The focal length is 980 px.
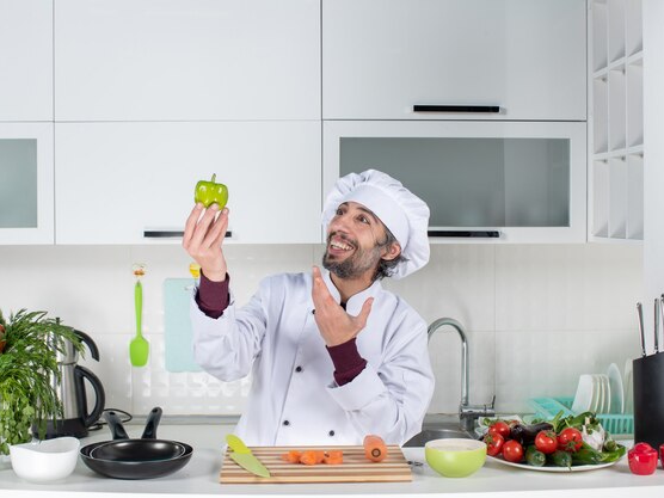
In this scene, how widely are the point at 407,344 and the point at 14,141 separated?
1.33 m

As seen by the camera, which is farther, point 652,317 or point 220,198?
point 652,317

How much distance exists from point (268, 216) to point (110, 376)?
2.87ft

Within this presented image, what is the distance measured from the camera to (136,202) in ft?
9.46

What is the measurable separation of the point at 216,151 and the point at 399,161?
55 cm

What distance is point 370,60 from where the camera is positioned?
2904mm

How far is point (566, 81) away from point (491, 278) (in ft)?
2.45

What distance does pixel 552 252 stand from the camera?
3.38 meters

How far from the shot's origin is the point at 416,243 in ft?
8.29

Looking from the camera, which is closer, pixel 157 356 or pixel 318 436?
pixel 318 436

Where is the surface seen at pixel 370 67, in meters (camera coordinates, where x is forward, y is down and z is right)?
(2.90, -0.54, 0.11)

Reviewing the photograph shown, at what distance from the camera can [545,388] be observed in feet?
11.1

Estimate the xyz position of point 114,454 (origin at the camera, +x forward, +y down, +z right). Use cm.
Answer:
(195, 41, -43)

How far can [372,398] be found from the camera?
2.08 metres

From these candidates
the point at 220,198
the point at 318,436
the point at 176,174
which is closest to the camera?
the point at 220,198

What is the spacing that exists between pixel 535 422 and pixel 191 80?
145cm

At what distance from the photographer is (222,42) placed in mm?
2891

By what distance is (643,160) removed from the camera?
2.67 meters

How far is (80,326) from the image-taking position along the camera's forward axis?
3.31m

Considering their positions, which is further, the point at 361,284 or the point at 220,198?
the point at 361,284

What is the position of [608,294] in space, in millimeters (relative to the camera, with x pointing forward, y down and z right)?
(3402, 157, 956)

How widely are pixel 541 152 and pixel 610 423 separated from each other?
85cm

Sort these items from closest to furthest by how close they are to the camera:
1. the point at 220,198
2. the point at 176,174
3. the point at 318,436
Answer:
the point at 220,198
the point at 318,436
the point at 176,174
